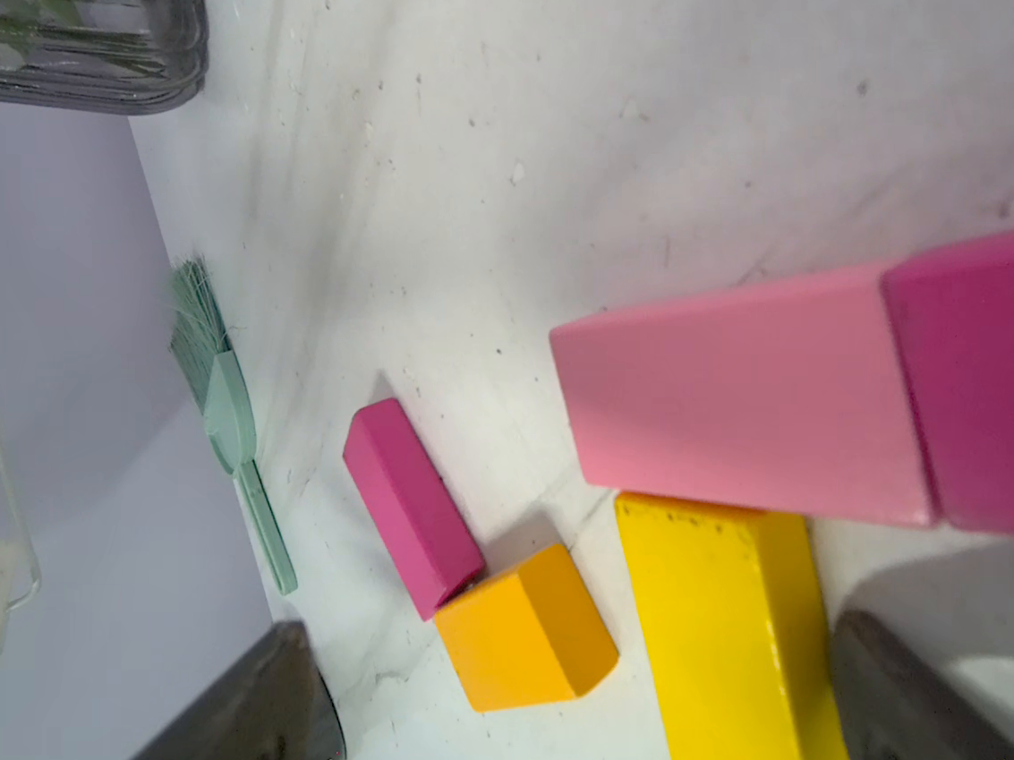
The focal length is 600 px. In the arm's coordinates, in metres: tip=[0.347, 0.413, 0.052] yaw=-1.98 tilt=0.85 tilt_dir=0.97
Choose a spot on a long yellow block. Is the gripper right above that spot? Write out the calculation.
Long yellow block: pixel (733, 665)
Going straight down, the gripper lands at: (651, 589)
Error right in the picture ≈ 0.017 m
Error up in the picture ≈ -0.004 m
Picture right, in the arm's axes = (cos(yaw), sin(yaw)) = (cos(-1.98), sin(-1.98)) = (-0.398, -0.917)
Picture up, in the arm's axes = (-sin(yaw), cos(yaw)) = (0.917, -0.398)
Move = error right * picture right + error up * picture up = 0.017 * (-0.398, -0.917) + (-0.004) * (0.917, -0.398) = (-0.010, -0.014) m
Goal = tip + move = (0.347, 0.413) + (-0.010, -0.014) = (0.337, 0.399) m
Distance to move = sqrt((-0.010)^2 + (-0.014)^2) = 0.017 m
Lined up (within 0.02 m)? 0.017 < 0.02, so yes
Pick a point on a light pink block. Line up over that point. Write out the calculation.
Light pink block: pixel (733, 405)
Going straight down, the gripper lands at: (651, 589)
Error right in the picture ≈ 0.013 m
Error up in the picture ≈ 0.040 m
Picture right, in the arm's axes = (cos(yaw), sin(yaw)) = (cos(-1.98), sin(-1.98)) = (-0.398, -0.917)
Picture up, in the arm's axes = (-sin(yaw), cos(yaw)) = (0.917, -0.398)
Move = error right * picture right + error up * picture up = 0.013 * (-0.398, -0.917) + 0.040 * (0.917, -0.398) = (0.032, -0.028) m
Goal = tip + move = (0.347, 0.413) + (0.032, -0.028) = (0.379, 0.385) m
Distance to move = sqrt(0.032^2 + (-0.028)^2) = 0.043 m
Already lined up (within 0.02 m)? 0.043 >= 0.02, so no
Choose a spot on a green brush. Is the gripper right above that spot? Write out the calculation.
Green brush: pixel (227, 397)
Going straight down, the gripper lands at: (651, 589)
Error right in the picture ≈ -0.325 m
Error up in the picture ≈ -0.083 m, ignoring height (the point only appears above the landing spot because of the viewpoint)
Picture right, in the arm's axes = (cos(yaw), sin(yaw)) = (cos(-1.98), sin(-1.98)) = (-0.398, -0.917)
Picture up, in the arm's axes = (-sin(yaw), cos(yaw)) = (0.917, -0.398)
Move = error right * picture right + error up * picture up = -0.325 * (-0.398, -0.917) + (-0.083) * (0.917, -0.398) = (0.053, 0.331) m
Goal = tip + move = (0.347, 0.413) + (0.053, 0.331) = (0.400, 0.744) m
Distance to move = sqrt(0.053^2 + 0.331^2) = 0.335 m
Lined up (within 0.02 m)? 0.335 >= 0.02, so no
